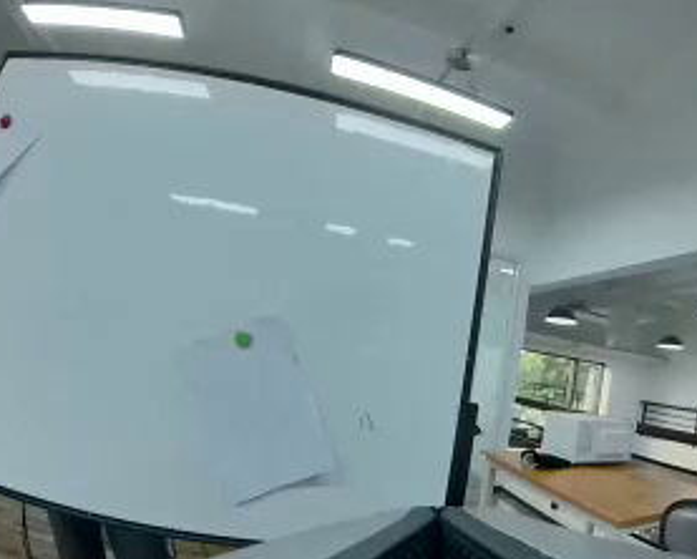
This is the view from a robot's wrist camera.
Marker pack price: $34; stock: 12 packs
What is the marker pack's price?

$34

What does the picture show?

A large whiteboard with paper pinned to it stands in a bright room, with a wooden-topped table and a white box-shaped appliance to the right.

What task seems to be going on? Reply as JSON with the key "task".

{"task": "possibly handling paper or magnets on a whiteboard"}

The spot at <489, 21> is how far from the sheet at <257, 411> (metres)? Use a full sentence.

The sheet at <257, 411> and the spot at <489, 21> sit about 3.08 m from each other.

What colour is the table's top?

The table's top is brown.

